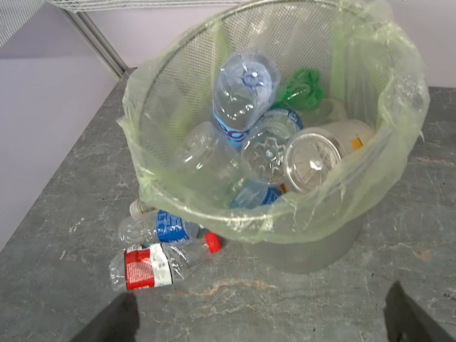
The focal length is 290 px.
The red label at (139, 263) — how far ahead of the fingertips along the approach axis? about 267 mm
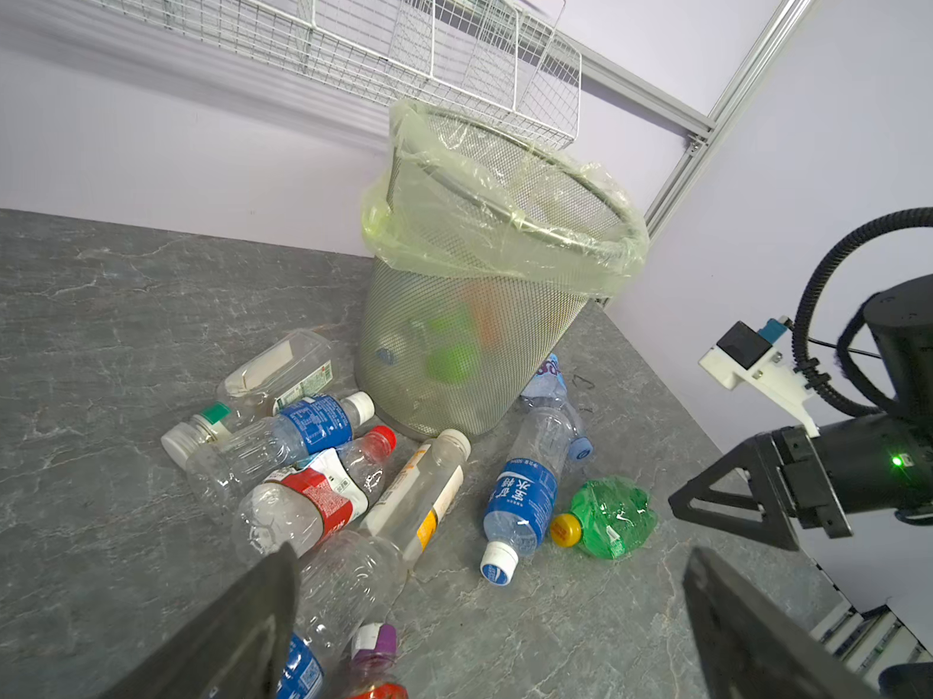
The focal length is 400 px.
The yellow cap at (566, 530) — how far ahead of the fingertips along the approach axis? about 231 mm
